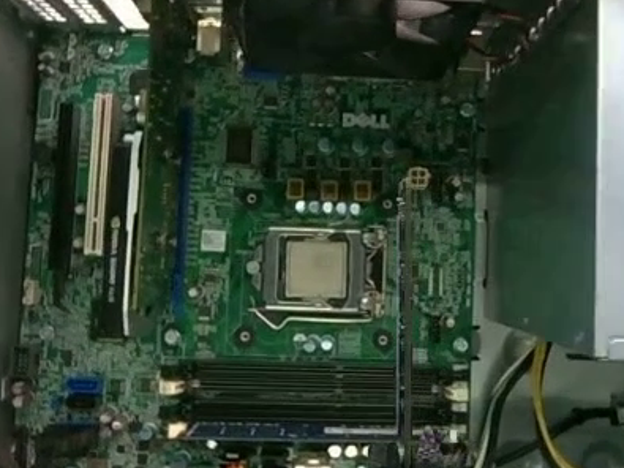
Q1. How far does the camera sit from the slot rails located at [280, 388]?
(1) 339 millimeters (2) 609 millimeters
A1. (1) 339 millimeters

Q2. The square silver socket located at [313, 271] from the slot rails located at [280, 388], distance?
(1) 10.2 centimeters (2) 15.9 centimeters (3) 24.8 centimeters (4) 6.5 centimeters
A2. (4) 6.5 centimeters

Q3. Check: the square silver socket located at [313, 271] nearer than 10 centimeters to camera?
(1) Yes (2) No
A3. (2) No

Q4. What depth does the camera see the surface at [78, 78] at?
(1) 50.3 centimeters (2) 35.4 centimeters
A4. (2) 35.4 centimeters

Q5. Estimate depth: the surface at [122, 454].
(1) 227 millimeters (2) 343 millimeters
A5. (2) 343 millimeters

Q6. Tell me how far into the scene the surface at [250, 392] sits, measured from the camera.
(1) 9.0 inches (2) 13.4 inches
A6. (2) 13.4 inches

